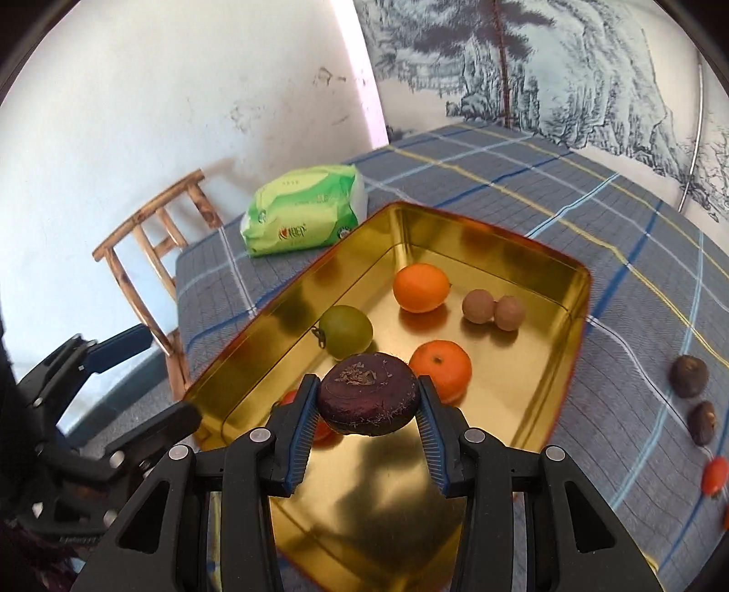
Input: Moving straight at a fixed speed, which of the small red fruit at (322, 434) or the green tissue pack at (307, 208) would take the camera fewer seconds to touch?
Output: the small red fruit
Input: Which of the dark brown fruit at (368, 395) or the green tissue pack at (307, 208) could a straight wire from the camera reach only using the longer length?
Output: the green tissue pack
Input: For a time-of-flight sensor at the lens, would the small red fruit at (322, 434) or the dark brown fruit at (368, 395) return its echo earlier? Answer the small red fruit at (322, 434) or the dark brown fruit at (368, 395).
Output: the dark brown fruit
